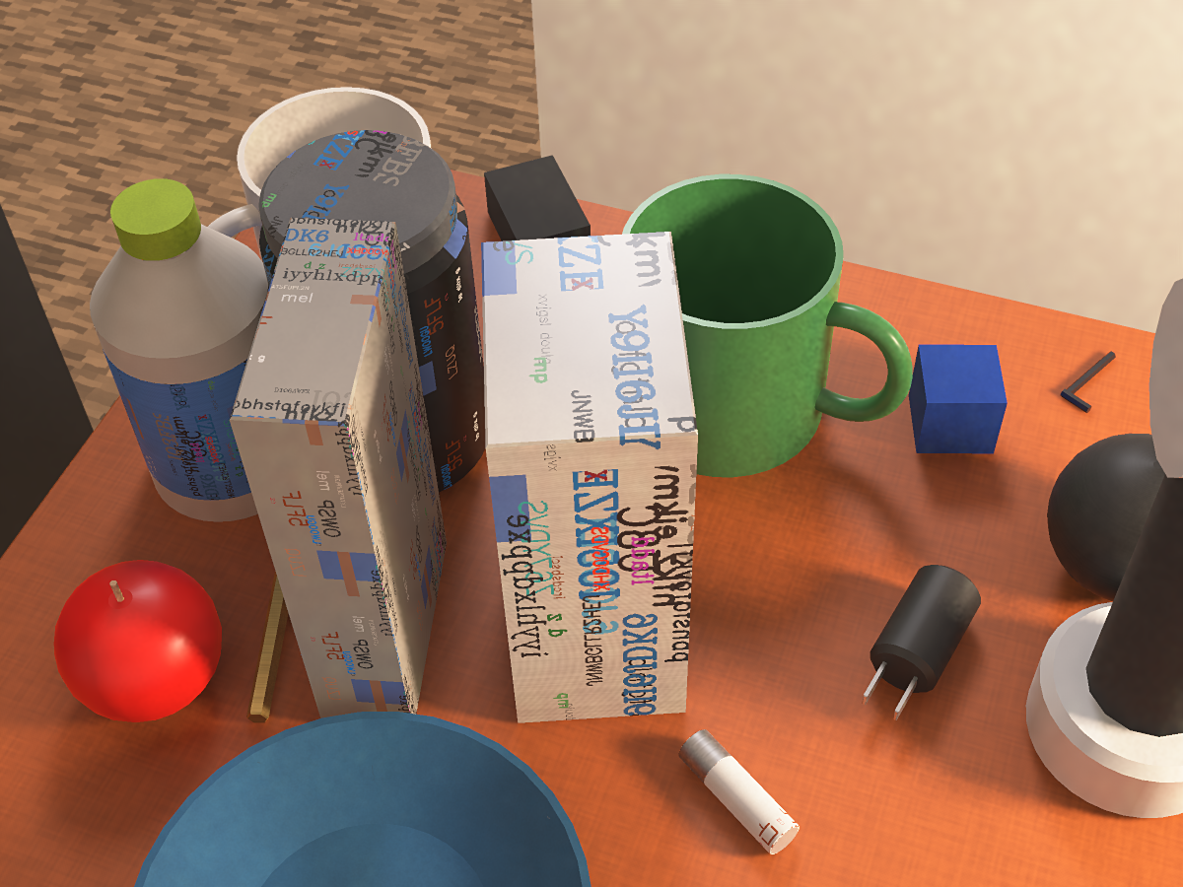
[INFO] dist the bottle located at (180, 344) to the box located at (345, 463): 14.2 centimeters
[INFO] depth to the box located at (345, 463): 48.1 centimeters
[INFO] measured distance pixel (210, 204) to the hex key located at (1083, 380): 140.6 centimeters
[INFO] depth to the hex key located at (1083, 380): 70.6 centimeters
[INFO] pixel (0, 514) depth from viewpoint: 107.8 centimeters
[INFO] depth of the bottle located at (180, 344): 59.2 centimeters
